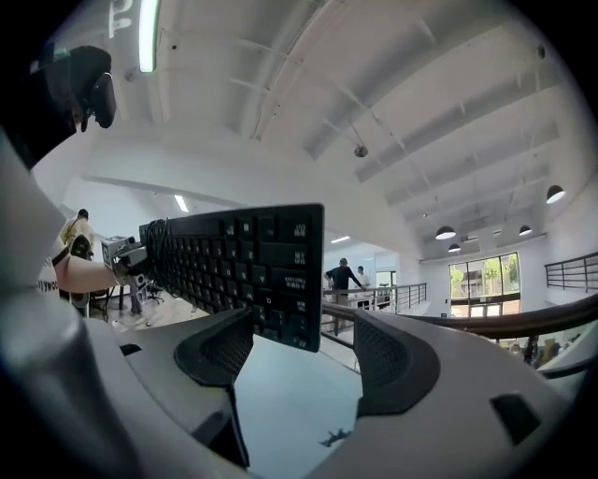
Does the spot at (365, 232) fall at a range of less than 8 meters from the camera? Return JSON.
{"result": true}
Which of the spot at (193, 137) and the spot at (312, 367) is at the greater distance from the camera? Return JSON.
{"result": "spot at (193, 137)"}
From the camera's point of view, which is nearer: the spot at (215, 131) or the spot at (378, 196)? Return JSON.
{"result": "spot at (215, 131)"}
